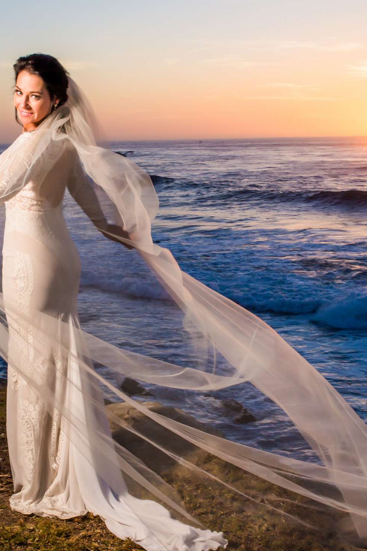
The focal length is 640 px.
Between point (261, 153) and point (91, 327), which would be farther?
point (261, 153)

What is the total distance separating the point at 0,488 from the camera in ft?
12.5

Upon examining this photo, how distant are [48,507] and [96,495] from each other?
31 centimetres

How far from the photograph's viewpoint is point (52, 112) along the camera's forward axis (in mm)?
3328

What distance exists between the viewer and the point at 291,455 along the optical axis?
369 centimetres

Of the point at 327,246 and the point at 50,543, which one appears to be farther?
the point at 327,246

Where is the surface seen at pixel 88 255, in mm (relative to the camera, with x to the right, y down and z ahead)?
(-580, -120, 3869)

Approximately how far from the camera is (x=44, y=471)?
3584 mm

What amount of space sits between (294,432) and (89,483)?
1.25 m

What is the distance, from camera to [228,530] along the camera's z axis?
3132mm

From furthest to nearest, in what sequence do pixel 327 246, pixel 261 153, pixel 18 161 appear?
pixel 261 153 → pixel 327 246 → pixel 18 161

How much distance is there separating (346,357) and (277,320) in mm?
2195

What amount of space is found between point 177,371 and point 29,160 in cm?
138

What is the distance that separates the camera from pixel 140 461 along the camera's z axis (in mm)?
3358

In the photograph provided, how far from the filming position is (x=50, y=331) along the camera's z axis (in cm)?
340

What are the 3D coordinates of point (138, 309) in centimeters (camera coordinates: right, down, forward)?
(-26, 20, 367)

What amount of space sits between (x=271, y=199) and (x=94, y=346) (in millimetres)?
23269

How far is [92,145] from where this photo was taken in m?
3.28

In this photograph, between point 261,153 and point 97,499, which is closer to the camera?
point 97,499

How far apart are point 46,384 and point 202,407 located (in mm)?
927

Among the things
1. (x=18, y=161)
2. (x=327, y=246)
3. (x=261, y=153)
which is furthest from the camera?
(x=261, y=153)

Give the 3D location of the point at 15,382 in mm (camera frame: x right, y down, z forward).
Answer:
(-938, 596, 3528)

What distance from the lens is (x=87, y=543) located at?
324 centimetres
